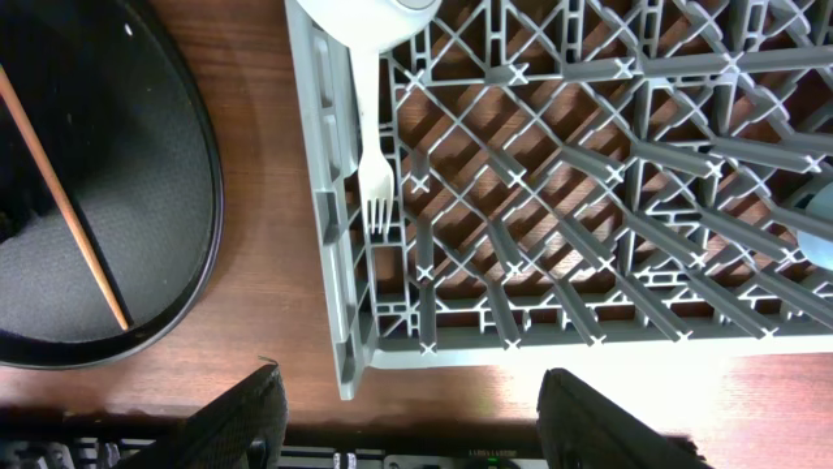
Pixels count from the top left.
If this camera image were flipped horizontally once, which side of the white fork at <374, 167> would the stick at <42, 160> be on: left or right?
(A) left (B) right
(B) right
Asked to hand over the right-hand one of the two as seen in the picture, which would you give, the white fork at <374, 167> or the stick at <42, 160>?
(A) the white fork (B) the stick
(A) the white fork
